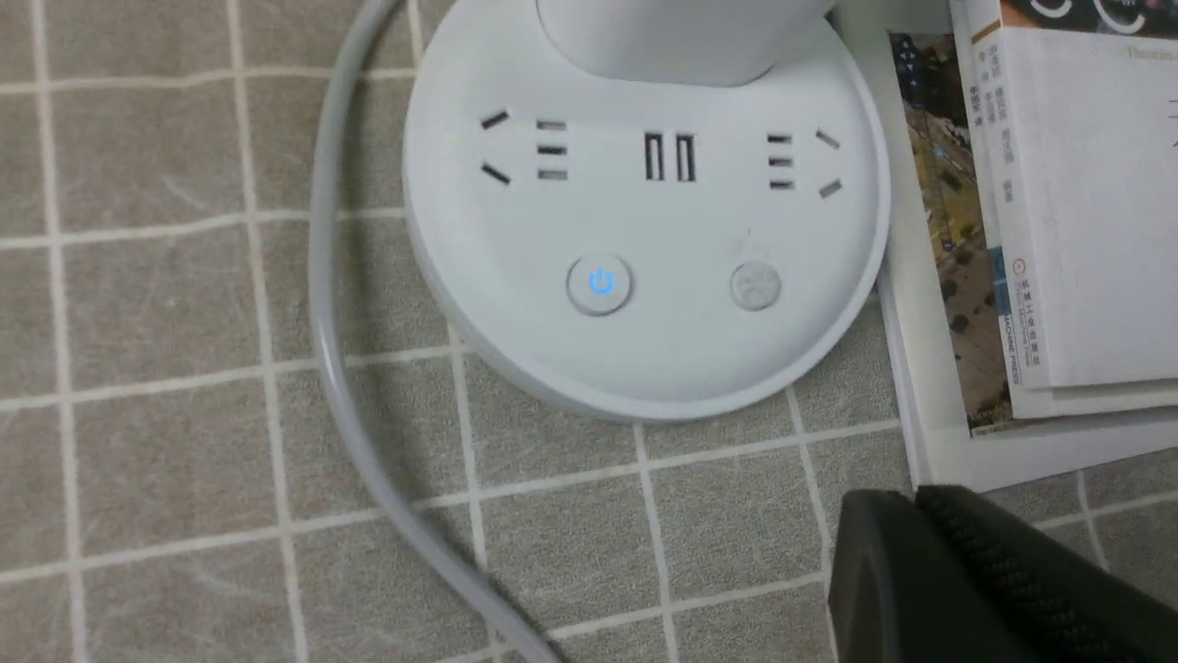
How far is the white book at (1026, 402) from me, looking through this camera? About 24cm.
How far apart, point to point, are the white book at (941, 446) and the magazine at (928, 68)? About 12cm.
